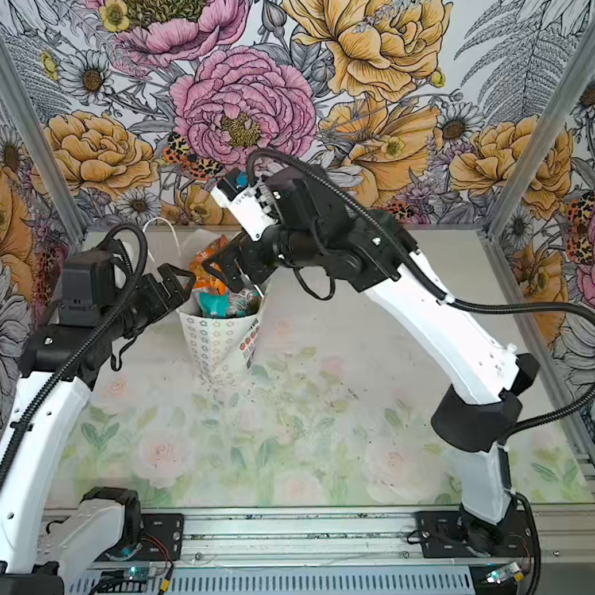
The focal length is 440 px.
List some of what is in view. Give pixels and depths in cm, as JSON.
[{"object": "white vented cable duct", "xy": [408, 584], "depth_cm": 71.8}, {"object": "aluminium front rail", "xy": [213, 537], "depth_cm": 76.9}]
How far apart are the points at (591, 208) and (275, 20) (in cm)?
75.6
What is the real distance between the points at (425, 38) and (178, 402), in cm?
90.5
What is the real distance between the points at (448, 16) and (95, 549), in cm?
108.8
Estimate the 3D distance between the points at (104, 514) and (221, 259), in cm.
39.7
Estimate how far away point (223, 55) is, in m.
0.912
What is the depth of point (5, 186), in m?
0.944
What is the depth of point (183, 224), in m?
1.290
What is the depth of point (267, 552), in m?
0.744
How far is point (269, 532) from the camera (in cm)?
77.1
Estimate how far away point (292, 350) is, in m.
0.992
